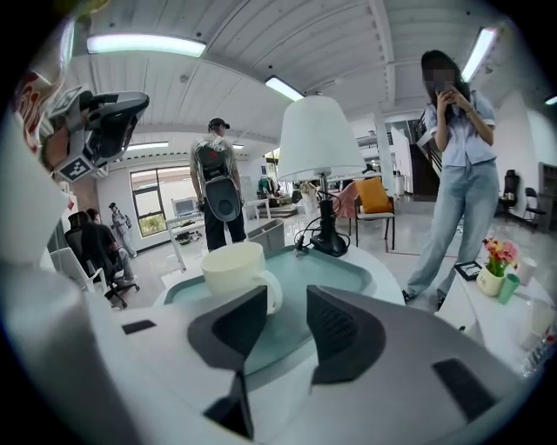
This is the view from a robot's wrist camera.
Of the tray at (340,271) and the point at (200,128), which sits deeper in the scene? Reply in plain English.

Of the tray at (340,271) and the point at (200,128), the more distant from the viewpoint is the point at (200,128).

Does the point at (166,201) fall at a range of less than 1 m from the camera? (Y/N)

N.

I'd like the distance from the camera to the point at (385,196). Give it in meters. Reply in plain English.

The estimated depth of the point at (385,196) from the camera is 1.42 m.

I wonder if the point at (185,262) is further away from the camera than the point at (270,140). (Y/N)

N.

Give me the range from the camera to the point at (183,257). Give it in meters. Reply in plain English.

The distance from the camera to the point at (183,257) is 2.30 m.

